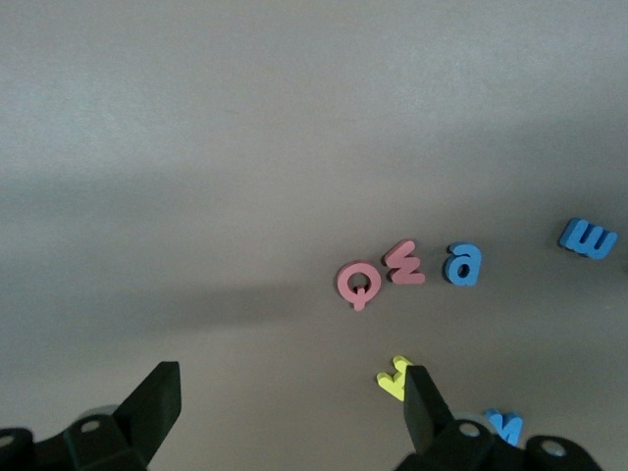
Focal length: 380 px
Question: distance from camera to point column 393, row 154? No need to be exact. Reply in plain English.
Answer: Point column 393, row 154 has a depth from the camera of 0.27 m.

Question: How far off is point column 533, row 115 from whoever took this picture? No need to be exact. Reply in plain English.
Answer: In this image, the depth of point column 533, row 115 is roughly 0.27 m.

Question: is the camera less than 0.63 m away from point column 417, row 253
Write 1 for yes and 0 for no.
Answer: 1

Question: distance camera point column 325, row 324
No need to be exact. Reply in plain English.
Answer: The distance between the camera and point column 325, row 324 comes out to 0.30 m.

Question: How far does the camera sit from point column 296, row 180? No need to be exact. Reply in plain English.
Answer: From where the picture was taken, point column 296, row 180 is about 0.27 m away.

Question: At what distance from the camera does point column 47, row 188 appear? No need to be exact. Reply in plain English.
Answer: Along the camera's viewing axis, point column 47, row 188 is 0.26 m out.

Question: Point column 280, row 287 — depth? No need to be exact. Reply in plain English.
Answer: The camera sees point column 280, row 287 at a depth of 0.29 m.

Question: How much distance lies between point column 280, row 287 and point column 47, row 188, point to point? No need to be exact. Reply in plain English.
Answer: A straight line from point column 280, row 287 to point column 47, row 188 would be 0.18 m long.

